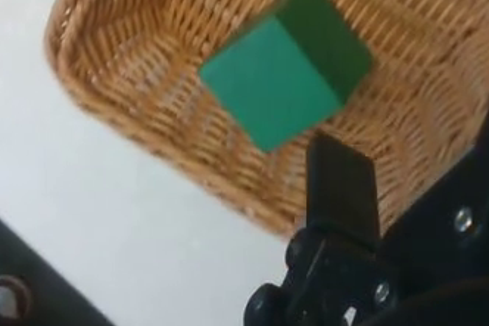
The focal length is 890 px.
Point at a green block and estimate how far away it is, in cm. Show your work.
Pixel: (292, 67)
Endpoints: (232, 114), (346, 25)
Apparent span = sqrt((346 - 232)**2 + (114 - 25)**2) = 145 px
Physical span ~ 6.5 cm
Distance from the camera = focal length * physical span / apparent span = 890 * 6.5 / 145 = 39.9 cm
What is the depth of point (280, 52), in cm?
37.5
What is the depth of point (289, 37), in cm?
37.0
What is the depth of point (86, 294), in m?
0.611
